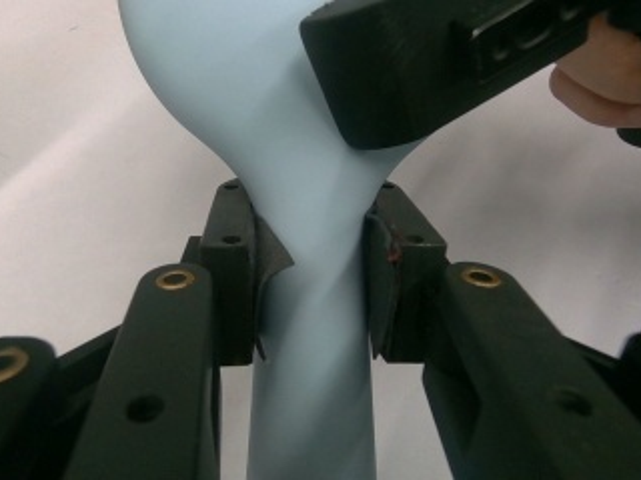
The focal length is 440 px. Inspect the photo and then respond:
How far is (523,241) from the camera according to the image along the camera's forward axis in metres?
0.198

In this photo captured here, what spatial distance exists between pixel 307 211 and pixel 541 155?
0.560ft

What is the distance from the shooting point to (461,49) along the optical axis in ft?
0.220

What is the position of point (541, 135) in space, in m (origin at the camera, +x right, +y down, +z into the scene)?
(0.111, -0.053, 0.228)

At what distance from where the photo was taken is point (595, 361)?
0.246 ft

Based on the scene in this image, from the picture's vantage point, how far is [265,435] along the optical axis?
9.6cm

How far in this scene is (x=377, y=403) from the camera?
0.160 metres

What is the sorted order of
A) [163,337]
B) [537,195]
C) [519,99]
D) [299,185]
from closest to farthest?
[163,337] < [299,185] < [537,195] < [519,99]

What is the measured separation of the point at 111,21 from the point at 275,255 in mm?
224

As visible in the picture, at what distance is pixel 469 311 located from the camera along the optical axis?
73mm

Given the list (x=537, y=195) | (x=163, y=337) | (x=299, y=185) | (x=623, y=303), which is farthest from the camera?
(x=537, y=195)

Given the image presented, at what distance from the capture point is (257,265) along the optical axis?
0.094 metres

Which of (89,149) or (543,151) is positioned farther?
(543,151)

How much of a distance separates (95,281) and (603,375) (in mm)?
168

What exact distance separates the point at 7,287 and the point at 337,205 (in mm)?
150

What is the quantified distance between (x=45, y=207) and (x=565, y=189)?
0.240m

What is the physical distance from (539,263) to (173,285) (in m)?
0.168

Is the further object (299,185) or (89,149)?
(89,149)

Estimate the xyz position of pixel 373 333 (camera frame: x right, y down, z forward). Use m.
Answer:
(0.011, 0.021, 0.097)

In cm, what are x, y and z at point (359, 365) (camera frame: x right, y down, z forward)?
(0.9, 2.8, 9.9)

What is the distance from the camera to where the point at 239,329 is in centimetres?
8.6

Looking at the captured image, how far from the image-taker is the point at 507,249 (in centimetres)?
19.5

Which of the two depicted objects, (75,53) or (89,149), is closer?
(89,149)
